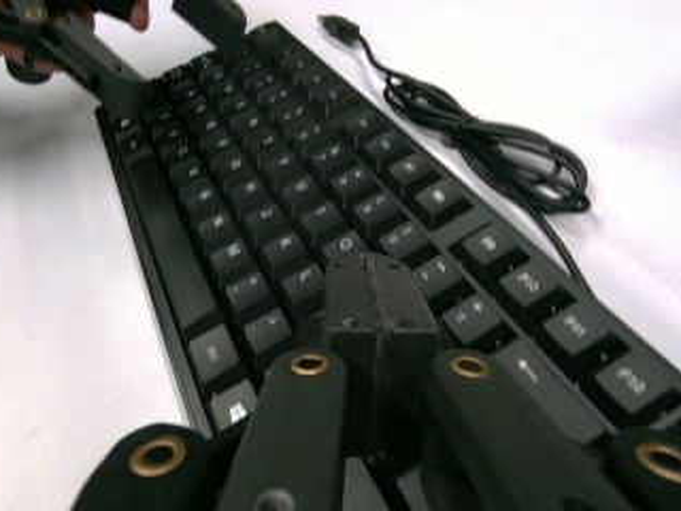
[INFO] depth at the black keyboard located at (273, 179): 7.9 inches
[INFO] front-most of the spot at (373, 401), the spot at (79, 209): the spot at (373, 401)
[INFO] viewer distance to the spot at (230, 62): 10.6 inches
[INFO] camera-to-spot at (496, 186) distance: 7.9 inches
